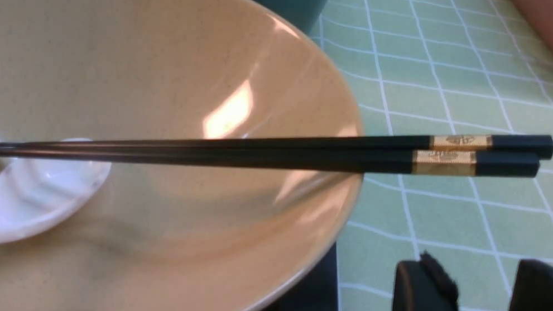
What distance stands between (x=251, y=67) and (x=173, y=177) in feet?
0.22

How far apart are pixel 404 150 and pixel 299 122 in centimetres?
7.3

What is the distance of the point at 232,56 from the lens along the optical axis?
0.26 m

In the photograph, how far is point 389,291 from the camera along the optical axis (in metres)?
0.25

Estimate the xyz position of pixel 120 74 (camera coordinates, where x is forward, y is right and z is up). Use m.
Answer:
(0.269, -0.082, 0.042)

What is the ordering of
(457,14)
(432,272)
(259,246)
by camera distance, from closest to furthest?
(432,272) → (259,246) → (457,14)

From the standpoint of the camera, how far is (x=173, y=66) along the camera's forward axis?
0.875ft

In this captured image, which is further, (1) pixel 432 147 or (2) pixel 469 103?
(2) pixel 469 103

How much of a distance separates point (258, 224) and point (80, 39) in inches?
5.43

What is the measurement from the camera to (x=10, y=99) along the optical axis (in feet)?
0.84

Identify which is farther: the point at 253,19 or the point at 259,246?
the point at 253,19

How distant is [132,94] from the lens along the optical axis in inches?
10.60

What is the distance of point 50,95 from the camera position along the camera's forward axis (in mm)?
263

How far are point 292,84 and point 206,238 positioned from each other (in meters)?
0.08

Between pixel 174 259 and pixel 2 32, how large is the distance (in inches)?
5.61

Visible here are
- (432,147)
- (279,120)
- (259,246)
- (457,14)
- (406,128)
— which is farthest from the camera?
(457,14)

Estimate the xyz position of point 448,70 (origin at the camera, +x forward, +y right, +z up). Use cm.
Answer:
(41.1, 14.0, 6.9)

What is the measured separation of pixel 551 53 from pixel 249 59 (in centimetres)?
33.8

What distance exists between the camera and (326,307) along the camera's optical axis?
0.21 m

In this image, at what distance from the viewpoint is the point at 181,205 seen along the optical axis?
0.24m

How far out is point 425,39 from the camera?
1.447 feet

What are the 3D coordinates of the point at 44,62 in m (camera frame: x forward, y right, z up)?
(0.261, -0.118, 0.047)

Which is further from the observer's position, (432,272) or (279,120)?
(279,120)
